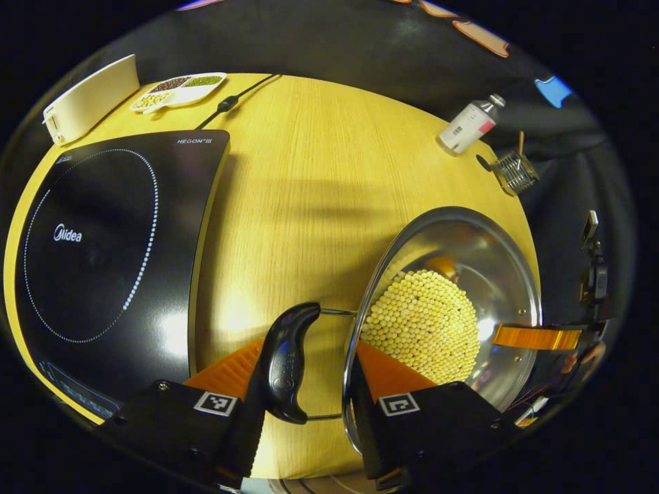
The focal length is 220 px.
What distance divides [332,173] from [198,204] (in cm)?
14.7

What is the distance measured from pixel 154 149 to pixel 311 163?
16.5cm

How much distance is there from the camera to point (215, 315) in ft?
0.49

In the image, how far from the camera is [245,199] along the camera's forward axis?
189 millimetres

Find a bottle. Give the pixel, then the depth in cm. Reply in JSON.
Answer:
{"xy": [467, 127], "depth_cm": 26.9}

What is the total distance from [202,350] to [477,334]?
0.29 metres

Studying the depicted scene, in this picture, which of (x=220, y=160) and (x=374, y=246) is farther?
(x=374, y=246)

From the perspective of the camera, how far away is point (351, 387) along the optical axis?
8.8 cm

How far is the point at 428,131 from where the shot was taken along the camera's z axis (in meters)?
0.33

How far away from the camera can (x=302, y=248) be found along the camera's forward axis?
189 millimetres

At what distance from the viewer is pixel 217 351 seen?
0.455 feet

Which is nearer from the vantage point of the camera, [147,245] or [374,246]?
[147,245]

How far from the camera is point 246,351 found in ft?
0.36

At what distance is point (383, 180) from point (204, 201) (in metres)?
0.20

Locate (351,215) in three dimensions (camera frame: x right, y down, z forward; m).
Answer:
(0.022, -0.036, 0.215)

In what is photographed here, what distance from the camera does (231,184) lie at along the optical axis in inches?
7.46

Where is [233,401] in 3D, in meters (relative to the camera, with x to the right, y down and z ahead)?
(-0.035, 0.066, 0.057)

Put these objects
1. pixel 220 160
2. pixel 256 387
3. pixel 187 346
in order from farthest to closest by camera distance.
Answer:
pixel 220 160 → pixel 187 346 → pixel 256 387
